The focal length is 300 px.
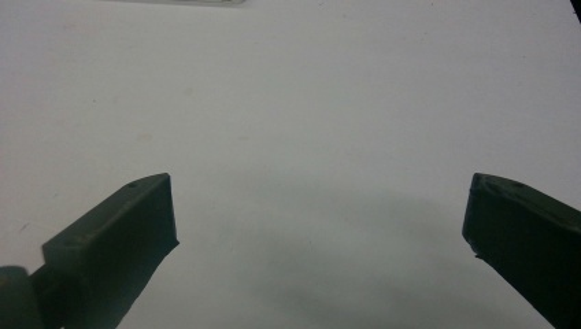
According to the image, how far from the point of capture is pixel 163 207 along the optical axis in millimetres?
83

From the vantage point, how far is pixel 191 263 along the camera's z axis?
12.7 centimetres

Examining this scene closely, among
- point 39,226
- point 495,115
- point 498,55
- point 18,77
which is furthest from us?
point 18,77

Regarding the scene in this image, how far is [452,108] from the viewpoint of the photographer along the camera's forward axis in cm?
17.0

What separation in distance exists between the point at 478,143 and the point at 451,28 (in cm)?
11.3

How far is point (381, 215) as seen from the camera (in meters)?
0.134

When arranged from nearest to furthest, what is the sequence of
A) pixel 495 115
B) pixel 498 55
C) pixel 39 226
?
pixel 39 226 < pixel 495 115 < pixel 498 55

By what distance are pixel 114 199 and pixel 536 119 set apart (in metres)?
0.201

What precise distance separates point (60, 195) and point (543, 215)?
19.7 cm

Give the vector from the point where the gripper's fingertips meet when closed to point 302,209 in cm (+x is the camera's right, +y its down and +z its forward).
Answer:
(-0.3, 1.4, 2.7)

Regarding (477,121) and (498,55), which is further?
(498,55)

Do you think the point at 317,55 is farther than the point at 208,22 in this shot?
No

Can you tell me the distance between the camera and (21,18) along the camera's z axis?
0.952ft

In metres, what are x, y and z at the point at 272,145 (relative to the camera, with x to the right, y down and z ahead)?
(-0.010, -0.010, 0.164)

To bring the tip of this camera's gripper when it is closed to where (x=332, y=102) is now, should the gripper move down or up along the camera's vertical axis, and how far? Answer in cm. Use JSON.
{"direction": "up", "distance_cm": 4.4}

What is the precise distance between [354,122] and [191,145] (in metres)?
0.093

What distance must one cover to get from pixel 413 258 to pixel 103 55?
259 mm

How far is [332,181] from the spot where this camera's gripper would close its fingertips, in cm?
3.7

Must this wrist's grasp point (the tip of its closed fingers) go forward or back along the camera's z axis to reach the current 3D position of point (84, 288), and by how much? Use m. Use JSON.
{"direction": "back", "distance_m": 0.057}

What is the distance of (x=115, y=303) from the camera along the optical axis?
6.4 centimetres

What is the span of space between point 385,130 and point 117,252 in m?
0.140

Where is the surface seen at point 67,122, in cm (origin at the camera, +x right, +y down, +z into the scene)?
(-14.1, -2.6, 18.8)

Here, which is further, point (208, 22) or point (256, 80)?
point (208, 22)

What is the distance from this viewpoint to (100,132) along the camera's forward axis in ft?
0.591

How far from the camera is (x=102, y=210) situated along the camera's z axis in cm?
6.7

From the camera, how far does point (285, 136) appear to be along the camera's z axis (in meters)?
0.167

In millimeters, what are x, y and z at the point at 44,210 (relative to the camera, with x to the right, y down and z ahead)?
(-124, 23, 149)
